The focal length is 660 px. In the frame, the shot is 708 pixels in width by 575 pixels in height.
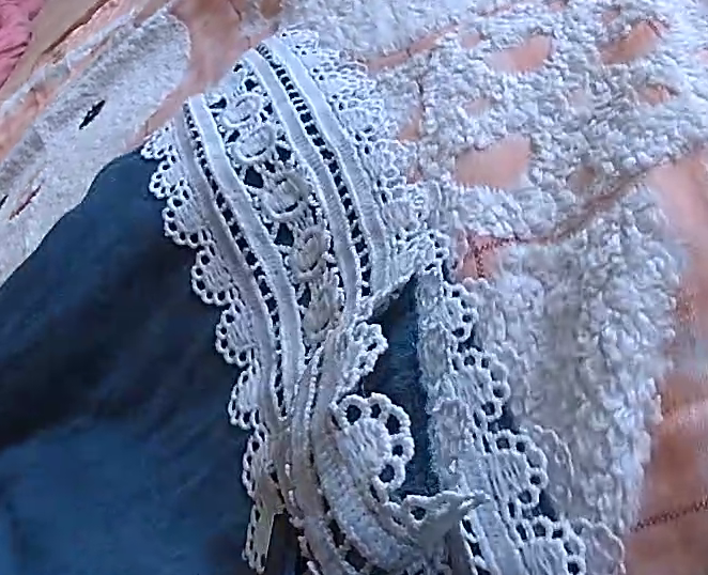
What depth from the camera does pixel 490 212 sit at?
16.4 cm

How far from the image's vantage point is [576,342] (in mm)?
133

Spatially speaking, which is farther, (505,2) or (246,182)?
(505,2)

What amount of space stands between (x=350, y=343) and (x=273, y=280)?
1.50 inches

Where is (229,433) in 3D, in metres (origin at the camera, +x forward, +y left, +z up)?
(0.167, 0.033, -0.038)

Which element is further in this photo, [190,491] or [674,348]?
[190,491]

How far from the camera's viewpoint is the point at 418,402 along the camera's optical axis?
0.438 feet

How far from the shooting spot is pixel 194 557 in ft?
0.52

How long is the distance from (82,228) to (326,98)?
0.09 m

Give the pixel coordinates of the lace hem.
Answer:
[318,270]

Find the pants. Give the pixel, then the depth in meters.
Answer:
(40, 421), 0.210 meters

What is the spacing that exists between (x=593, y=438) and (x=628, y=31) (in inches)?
4.96

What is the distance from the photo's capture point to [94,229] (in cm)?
20.5

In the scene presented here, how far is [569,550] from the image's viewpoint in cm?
11.1

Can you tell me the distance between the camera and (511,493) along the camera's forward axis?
11.9 centimetres

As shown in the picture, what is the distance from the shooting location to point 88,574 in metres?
0.17

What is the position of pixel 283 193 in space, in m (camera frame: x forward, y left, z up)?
(0.175, 0.019, 0.025)

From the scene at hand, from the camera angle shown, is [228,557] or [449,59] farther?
[449,59]

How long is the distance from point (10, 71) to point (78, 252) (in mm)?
1103
